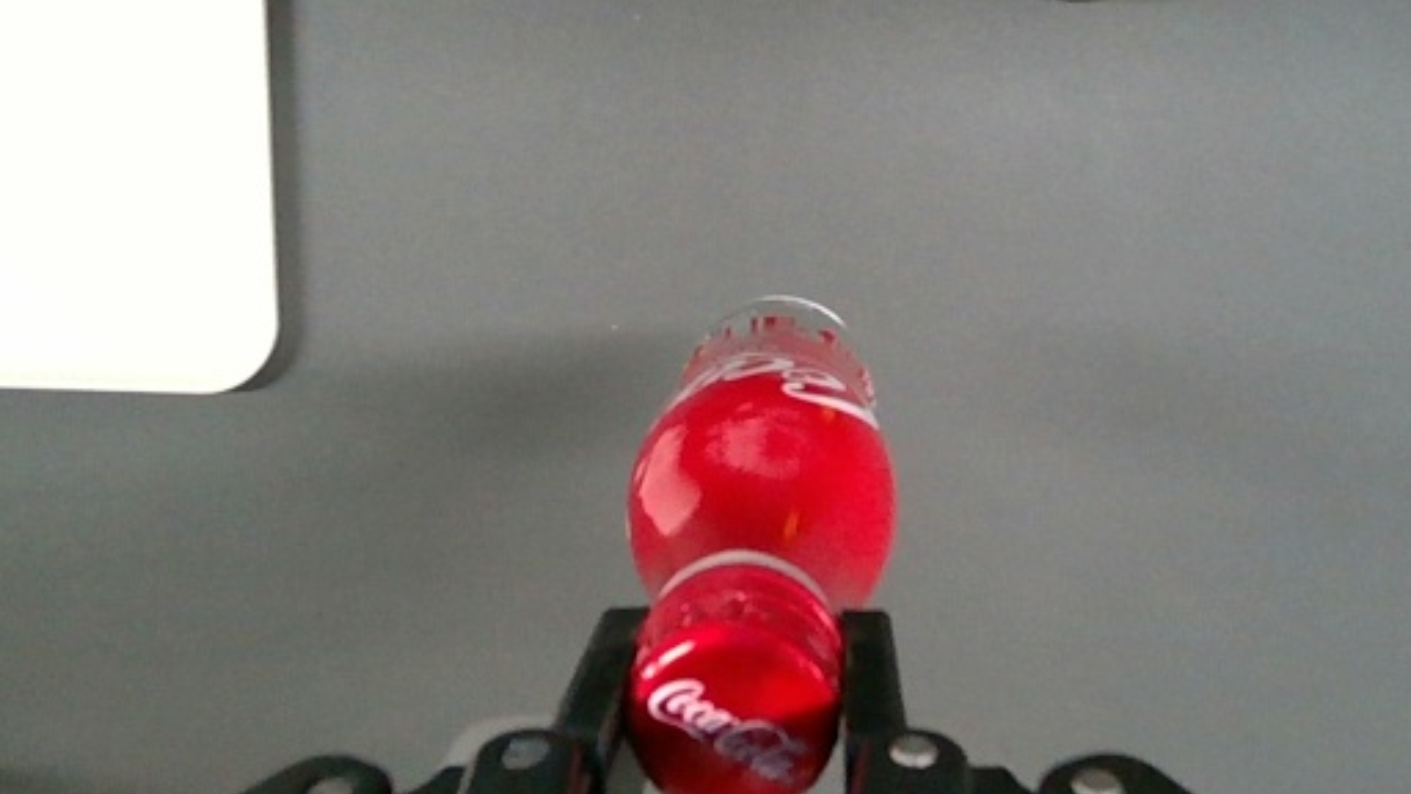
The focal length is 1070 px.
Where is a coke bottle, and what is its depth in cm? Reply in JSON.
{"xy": [764, 483], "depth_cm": 18.1}
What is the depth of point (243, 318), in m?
0.492
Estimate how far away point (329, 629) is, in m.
0.523
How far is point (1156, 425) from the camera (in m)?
0.533
